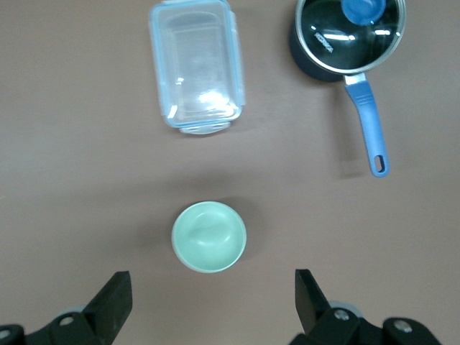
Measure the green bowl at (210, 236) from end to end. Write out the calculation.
Physical size: about 13.9 cm
Endpoints: (171, 237), (246, 237)
Size in pixels = 246 - 171 = 75 px
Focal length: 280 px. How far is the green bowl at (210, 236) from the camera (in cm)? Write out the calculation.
Distance = focal length * physical size / size in pixels = 280 * 13.9 / 75 = 51.9 cm
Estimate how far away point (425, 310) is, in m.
0.570
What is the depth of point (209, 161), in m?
0.545
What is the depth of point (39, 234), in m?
0.562
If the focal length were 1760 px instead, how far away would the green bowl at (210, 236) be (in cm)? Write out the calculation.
Distance = focal length * physical size / size in pixels = 1760 * 13.9 / 75 = 326.2 cm
